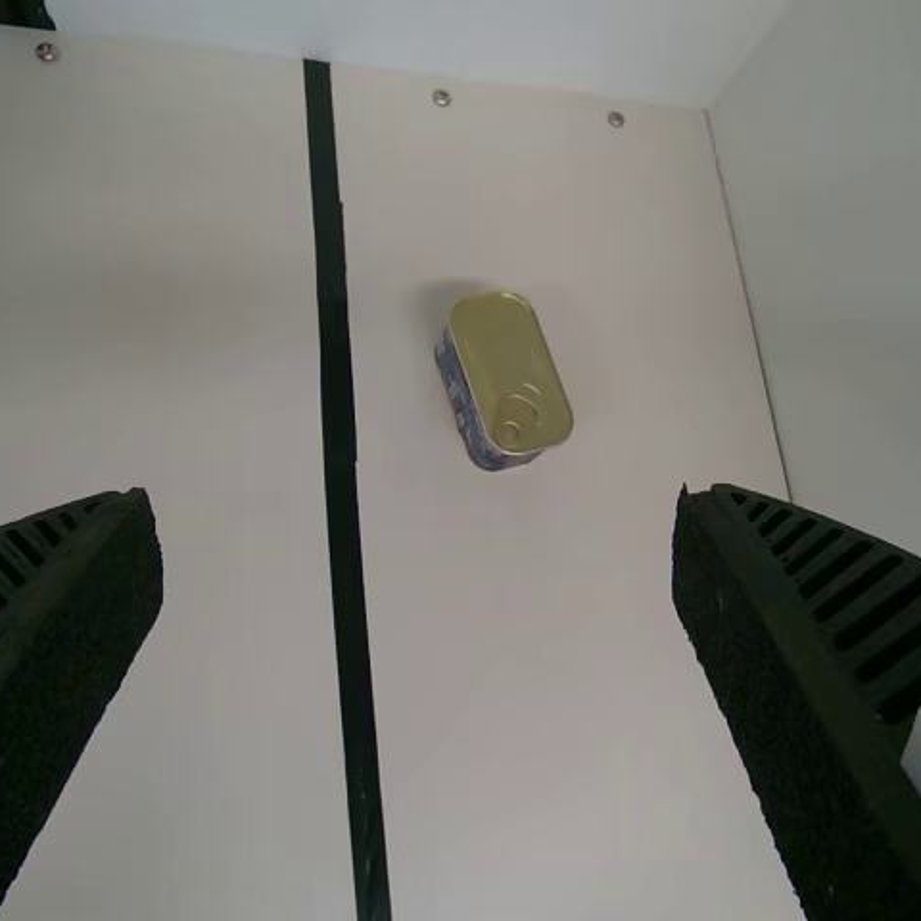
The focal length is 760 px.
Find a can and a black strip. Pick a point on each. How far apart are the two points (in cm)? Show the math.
Can: pixel (494, 355), depth ≈ 44.1 cm
Black strip: pixel (319, 91), depth ≈ 51.8 cm
Gap in the image plane ≈ 22.7 cm
Depth gap = 51.8 - 44.1 = 7.7 cm
Distance = √(gap in the image plane² + depth gap²) = √(22.7² + 7.7²) = 24.0 cm
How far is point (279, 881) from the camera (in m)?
0.372
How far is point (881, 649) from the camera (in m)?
0.075
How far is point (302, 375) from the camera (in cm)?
45.4
